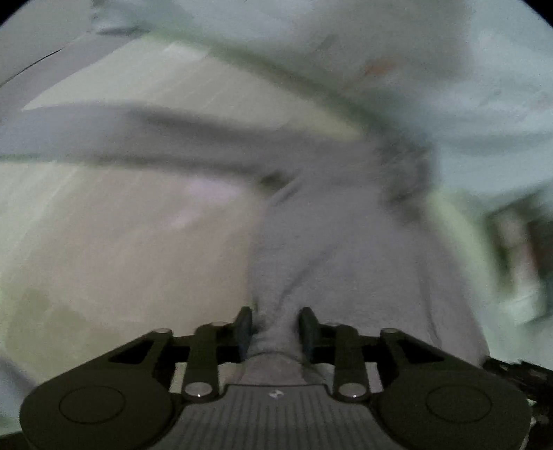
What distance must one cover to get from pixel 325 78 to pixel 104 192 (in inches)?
19.03

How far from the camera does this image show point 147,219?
232 mm

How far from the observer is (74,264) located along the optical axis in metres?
0.177

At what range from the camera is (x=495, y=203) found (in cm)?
60.8

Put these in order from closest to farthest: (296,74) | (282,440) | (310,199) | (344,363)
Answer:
(282,440), (344,363), (310,199), (296,74)

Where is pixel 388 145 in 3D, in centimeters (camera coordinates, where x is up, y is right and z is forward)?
(17.5, 23.7, 50.5)

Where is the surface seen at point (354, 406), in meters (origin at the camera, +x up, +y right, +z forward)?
(-0.043, 0.019, 0.050)

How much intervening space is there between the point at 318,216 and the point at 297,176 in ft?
0.212

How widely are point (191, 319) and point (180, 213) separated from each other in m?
0.108

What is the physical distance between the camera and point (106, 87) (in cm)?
31.6

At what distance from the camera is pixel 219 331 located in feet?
0.316

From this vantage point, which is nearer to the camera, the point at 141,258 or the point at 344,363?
the point at 344,363

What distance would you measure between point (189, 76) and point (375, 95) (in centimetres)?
38.3

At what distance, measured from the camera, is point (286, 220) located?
0.291 metres

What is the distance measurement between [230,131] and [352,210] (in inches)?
7.98

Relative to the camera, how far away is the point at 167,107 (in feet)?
1.111

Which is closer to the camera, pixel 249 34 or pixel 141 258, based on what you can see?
pixel 141 258

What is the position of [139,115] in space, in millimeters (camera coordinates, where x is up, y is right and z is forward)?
(161, -191, 310)

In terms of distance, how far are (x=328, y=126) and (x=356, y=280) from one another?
33.7 centimetres

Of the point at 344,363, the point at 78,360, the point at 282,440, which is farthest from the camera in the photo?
the point at 78,360

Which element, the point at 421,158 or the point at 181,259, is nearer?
the point at 181,259

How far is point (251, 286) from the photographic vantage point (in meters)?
0.234

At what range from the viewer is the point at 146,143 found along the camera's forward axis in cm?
28.7
